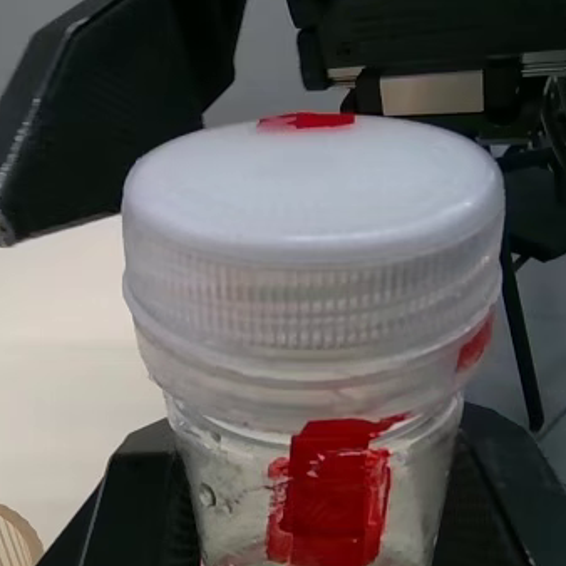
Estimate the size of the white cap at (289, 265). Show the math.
Real size ≈ 3.4 cm
Edges: (125, 269), (497, 261)
Apparent size = sqrt((497 - 125)^2 + (269 - 261)^2) = 372 px
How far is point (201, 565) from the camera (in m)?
0.079
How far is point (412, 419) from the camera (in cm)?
6.2
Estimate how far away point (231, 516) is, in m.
0.070
